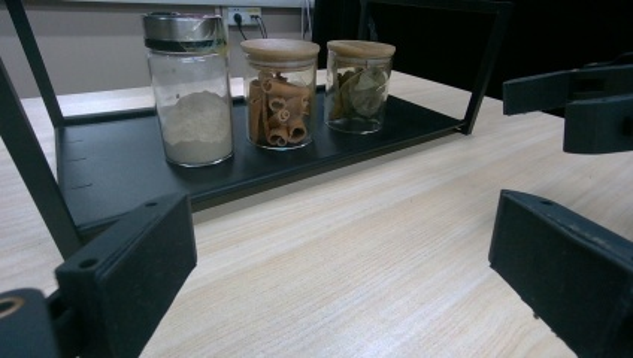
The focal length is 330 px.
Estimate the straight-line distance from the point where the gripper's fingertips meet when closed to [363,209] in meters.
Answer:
0.146

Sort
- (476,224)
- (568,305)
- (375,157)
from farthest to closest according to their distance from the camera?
(375,157), (476,224), (568,305)

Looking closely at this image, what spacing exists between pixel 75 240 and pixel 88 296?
0.166 m

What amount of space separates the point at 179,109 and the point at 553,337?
0.279m

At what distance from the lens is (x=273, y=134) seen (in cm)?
31.5

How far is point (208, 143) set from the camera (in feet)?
0.890

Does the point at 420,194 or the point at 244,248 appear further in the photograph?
the point at 420,194

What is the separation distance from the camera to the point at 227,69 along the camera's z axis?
26.6 centimetres

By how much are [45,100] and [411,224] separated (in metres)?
0.372

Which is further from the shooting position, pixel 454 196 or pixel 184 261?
pixel 454 196

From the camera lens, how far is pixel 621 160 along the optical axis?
0.372m

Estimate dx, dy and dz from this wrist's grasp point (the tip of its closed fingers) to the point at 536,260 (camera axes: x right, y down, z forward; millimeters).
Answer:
(42, 12, -38)

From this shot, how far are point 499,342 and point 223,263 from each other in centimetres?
15.5

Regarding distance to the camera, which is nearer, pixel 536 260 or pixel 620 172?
pixel 536 260

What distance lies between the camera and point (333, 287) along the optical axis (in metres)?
0.185

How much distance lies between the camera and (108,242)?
66 mm

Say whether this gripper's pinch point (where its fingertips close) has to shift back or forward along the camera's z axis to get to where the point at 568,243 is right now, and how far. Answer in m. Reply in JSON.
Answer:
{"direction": "back", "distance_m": 0.047}

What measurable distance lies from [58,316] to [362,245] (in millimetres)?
180

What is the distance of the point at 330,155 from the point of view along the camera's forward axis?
0.981 ft

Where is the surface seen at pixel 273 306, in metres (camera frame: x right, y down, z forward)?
(-0.023, 0.068, 0.172)

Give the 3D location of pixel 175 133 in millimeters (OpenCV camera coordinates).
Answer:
(-115, -37, 263)

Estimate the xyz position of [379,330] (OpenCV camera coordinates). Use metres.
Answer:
(0.032, 0.077, 0.163)

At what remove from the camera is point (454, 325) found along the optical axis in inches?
6.61

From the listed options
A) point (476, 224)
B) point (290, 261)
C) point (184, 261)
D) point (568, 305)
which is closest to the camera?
point (568, 305)

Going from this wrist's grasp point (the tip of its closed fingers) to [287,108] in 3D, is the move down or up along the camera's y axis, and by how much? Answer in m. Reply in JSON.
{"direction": "up", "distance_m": 0.075}

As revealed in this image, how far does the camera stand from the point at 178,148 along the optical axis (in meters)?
0.269

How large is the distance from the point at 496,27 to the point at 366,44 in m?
0.134
